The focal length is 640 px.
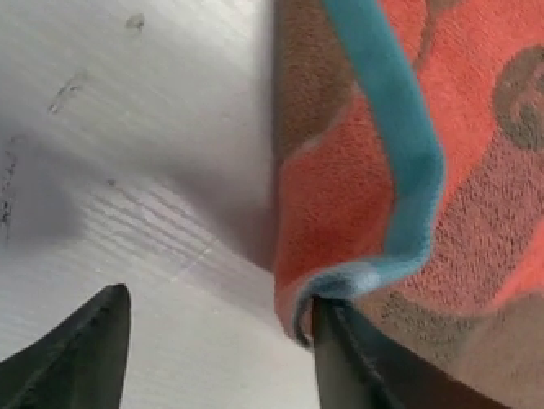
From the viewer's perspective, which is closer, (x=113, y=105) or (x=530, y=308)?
(x=113, y=105)

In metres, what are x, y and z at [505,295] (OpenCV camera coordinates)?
(0.091, 0.035, 0.250)

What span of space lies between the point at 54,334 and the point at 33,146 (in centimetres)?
5.3

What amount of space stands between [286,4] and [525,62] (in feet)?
0.30

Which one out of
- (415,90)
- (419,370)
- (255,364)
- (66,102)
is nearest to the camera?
(419,370)

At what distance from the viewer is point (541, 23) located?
20.1 cm

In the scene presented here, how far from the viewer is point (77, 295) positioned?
0.17m

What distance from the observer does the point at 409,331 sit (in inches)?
9.32

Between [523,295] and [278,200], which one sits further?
[523,295]

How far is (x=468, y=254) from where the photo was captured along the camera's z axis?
0.757ft

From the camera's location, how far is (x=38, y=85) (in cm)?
14.1

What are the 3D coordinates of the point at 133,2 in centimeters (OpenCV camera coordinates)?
(-3.2, -4.6, 14.3)

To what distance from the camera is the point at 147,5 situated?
14.5 centimetres

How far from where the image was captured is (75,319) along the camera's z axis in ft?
0.39

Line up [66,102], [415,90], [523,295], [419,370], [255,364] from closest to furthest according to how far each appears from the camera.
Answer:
1. [419,370]
2. [66,102]
3. [415,90]
4. [255,364]
5. [523,295]

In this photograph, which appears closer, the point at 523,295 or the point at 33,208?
the point at 33,208

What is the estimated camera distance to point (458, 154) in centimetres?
20.7

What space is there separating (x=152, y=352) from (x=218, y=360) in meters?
0.02

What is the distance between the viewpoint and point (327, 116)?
17.0 centimetres

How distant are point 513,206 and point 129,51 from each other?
0.15 m

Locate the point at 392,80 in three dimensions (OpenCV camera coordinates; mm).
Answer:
(32, -32, 167)

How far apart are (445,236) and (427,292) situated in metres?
0.02

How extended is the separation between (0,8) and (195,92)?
4.9cm
